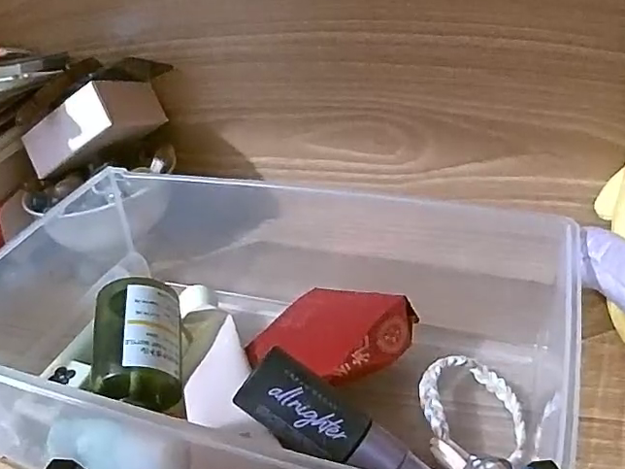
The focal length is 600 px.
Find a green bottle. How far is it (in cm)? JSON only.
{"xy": [134, 311], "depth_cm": 25.9}
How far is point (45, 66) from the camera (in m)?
0.387
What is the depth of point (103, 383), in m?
0.245
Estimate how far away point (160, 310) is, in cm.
26.6
